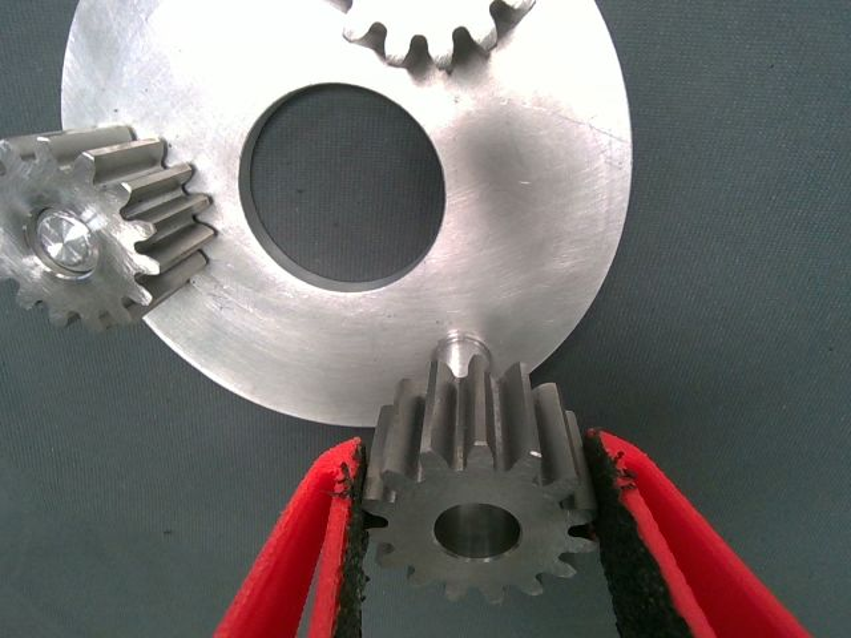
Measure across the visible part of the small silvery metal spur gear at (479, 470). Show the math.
Actual size ~ 5.7 cm
Endpoints: (479, 340), (479, 590)
Apparent size = 590 - 340 = 250 px
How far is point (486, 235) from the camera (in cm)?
11.9
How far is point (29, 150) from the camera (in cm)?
9.5
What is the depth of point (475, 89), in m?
0.11
